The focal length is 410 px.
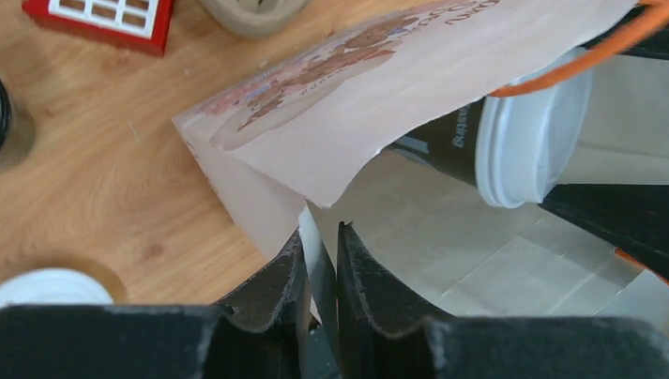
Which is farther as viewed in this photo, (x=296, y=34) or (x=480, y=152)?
(x=296, y=34)

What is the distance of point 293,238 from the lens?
123mm

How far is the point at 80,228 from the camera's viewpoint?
33.2cm

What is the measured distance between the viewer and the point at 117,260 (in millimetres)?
341

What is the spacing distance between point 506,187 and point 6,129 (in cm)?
27.8

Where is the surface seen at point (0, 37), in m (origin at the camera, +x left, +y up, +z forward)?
(0.265, 0.121, 0.312)

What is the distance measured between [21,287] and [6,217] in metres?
0.062

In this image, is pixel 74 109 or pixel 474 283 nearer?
pixel 474 283

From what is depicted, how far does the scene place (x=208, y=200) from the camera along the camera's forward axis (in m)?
0.368

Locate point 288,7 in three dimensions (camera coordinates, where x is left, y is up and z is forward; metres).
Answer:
(0.036, 0.144, 0.317)

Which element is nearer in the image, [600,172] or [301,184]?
[301,184]

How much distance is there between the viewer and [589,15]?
0.390 ft

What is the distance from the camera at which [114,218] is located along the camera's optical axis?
1.118 ft

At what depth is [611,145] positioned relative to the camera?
0.205 metres

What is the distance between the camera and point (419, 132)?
0.199 m

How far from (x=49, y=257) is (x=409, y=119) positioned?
337mm

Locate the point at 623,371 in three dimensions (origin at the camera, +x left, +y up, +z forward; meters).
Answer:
(-0.022, -0.014, 0.031)

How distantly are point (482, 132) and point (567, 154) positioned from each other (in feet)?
0.228

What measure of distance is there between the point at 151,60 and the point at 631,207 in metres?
0.361

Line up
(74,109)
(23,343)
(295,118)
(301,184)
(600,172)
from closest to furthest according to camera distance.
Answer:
1. (23,343)
2. (301,184)
3. (295,118)
4. (600,172)
5. (74,109)

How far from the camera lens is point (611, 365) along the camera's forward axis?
3.2cm

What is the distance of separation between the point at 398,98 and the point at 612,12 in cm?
6.5

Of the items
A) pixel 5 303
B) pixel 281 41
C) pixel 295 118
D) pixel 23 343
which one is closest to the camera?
pixel 23 343
